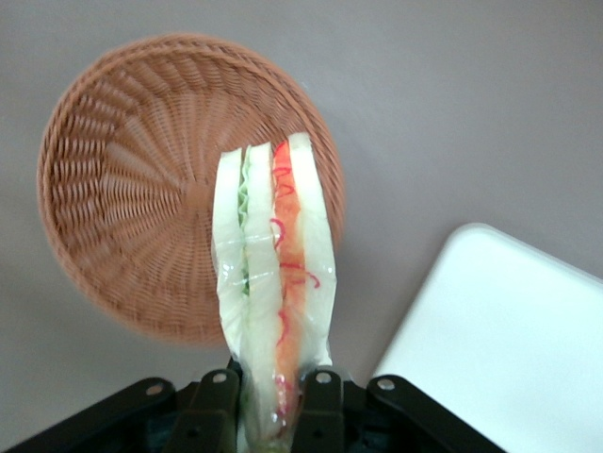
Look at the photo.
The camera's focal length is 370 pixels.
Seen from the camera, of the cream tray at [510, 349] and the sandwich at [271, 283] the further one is the cream tray.
